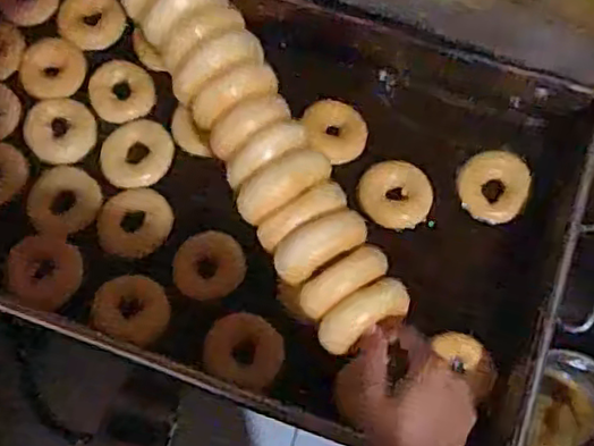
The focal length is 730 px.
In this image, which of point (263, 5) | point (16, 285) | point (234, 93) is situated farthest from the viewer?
point (263, 5)

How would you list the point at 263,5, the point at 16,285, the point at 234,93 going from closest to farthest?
the point at 234,93, the point at 16,285, the point at 263,5

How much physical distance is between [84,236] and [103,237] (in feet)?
0.082

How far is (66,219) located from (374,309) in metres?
0.449

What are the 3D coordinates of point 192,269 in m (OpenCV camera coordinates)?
(-0.127, 0.056, 0.876)

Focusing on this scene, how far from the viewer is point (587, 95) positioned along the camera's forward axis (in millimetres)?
865

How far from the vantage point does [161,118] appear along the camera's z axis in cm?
95.0

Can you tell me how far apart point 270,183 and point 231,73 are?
112 mm

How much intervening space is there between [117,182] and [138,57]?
0.182 m

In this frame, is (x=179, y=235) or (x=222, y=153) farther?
(x=179, y=235)

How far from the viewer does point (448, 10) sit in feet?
3.108

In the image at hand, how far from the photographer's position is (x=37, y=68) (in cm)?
96.9

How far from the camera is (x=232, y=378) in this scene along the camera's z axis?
84.4 cm

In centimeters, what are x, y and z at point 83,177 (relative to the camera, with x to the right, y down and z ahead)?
(-27.3, -5.8, 92.2)

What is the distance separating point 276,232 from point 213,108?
130mm

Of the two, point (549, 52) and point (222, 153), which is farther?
point (549, 52)

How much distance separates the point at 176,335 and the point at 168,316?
0.091 ft

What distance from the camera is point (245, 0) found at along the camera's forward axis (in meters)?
1.026

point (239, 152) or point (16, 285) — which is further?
point (16, 285)

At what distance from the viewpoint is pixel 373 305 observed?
65.4cm

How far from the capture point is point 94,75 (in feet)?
3.191

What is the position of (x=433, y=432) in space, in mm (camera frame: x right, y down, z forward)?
(109, 168, 591)

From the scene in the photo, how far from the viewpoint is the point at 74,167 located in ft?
3.036
